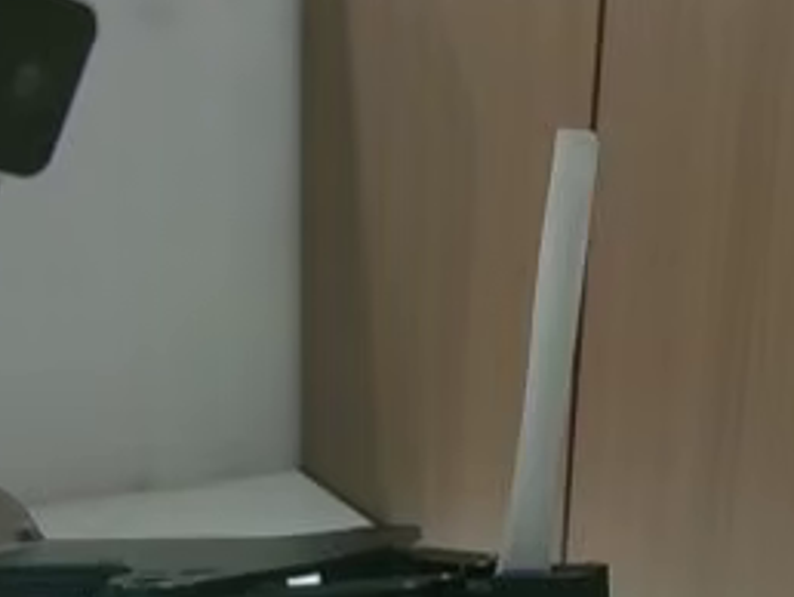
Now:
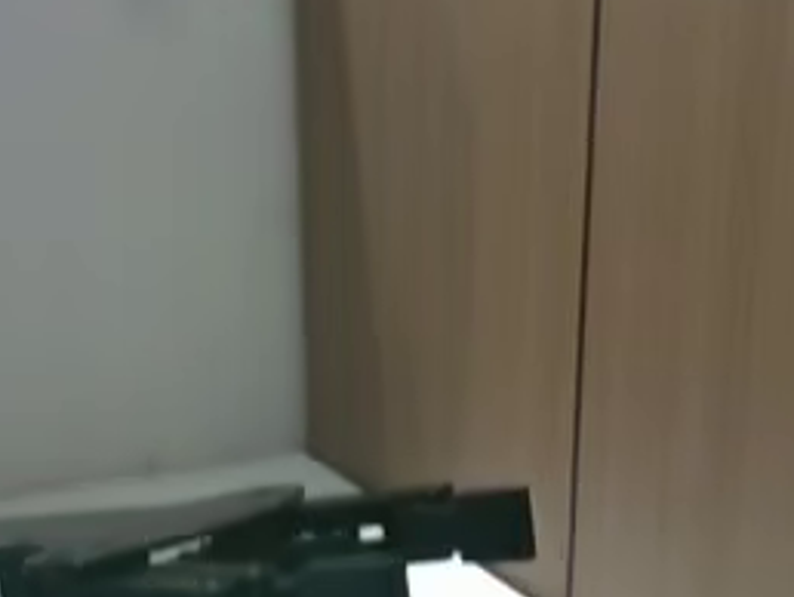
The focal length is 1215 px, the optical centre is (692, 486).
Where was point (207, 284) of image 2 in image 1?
[205, 300]
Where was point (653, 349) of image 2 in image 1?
[649, 375]
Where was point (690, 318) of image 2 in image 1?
[687, 345]
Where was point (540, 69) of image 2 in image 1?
[541, 90]
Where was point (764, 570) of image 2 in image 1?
out of view
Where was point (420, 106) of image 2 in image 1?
[421, 125]
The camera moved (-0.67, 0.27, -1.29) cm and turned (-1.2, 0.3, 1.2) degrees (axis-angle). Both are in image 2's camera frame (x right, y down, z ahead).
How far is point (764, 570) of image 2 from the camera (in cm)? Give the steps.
Match in image 1: out of view, so can't triangulate
Depth by eye ~ 60.9 cm
